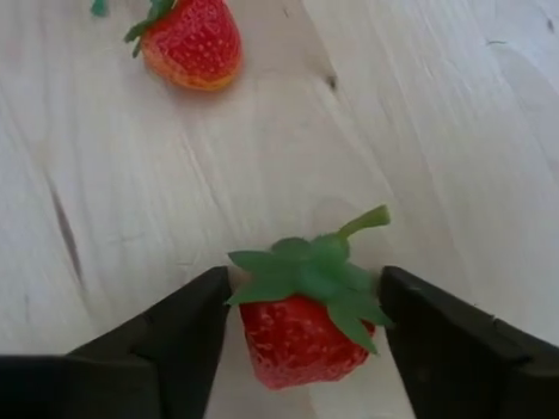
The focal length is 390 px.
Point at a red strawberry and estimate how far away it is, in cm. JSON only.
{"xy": [188, 35], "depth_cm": 9.5}
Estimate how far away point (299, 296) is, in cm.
9.5
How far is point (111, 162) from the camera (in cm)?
10.9
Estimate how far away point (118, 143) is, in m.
0.110
